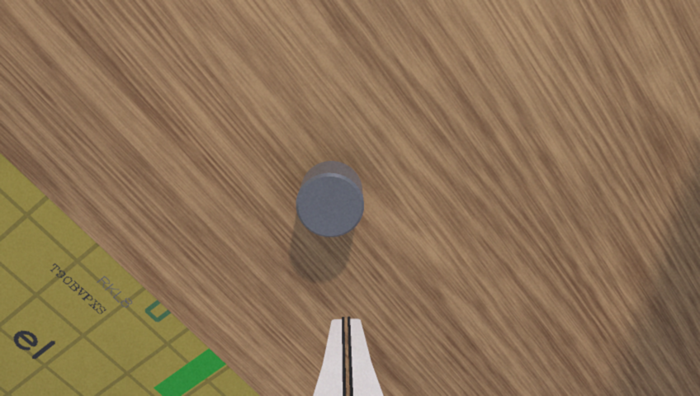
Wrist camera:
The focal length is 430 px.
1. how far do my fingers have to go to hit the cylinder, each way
Left: 0 cm, up: 1 cm, forward: 6 cm.
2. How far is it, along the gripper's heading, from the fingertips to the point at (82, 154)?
8 cm.
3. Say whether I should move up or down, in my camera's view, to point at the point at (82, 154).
Up.
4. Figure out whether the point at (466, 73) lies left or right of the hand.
Right.
